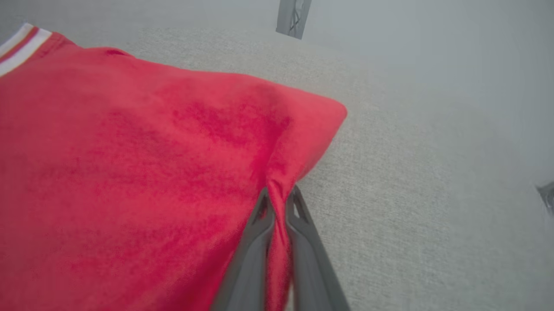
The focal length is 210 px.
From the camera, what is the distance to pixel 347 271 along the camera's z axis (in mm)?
119

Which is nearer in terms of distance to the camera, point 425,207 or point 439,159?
point 425,207

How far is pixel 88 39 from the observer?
184 mm

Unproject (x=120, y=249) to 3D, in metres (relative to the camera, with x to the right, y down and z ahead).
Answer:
(-0.073, 0.036, 0.097)

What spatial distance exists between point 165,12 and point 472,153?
14.55 inches

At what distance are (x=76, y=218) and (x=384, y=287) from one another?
16.3 cm

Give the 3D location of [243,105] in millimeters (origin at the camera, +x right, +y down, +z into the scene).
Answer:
(-22, -43, 136)

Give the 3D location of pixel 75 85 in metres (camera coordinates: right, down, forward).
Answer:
(-0.131, -0.057, 0.133)

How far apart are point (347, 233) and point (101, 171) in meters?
0.14

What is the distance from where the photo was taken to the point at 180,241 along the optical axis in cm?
10.5

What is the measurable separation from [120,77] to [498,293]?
11.43 inches

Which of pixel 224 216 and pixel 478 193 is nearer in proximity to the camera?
pixel 224 216

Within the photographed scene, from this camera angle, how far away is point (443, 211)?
157mm

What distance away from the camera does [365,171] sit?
16.1 centimetres

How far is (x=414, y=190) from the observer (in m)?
0.16

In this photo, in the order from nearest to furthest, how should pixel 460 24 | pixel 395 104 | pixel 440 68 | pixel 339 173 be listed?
pixel 339 173 < pixel 395 104 < pixel 460 24 < pixel 440 68

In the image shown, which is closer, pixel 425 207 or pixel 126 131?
pixel 126 131

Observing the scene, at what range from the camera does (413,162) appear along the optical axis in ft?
0.59

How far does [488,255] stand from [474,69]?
0.54 metres

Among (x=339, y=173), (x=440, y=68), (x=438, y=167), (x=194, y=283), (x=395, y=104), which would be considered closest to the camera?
(x=194, y=283)

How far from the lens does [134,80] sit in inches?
5.83

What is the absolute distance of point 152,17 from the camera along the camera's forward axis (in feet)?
0.76

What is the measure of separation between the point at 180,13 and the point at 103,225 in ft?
0.87
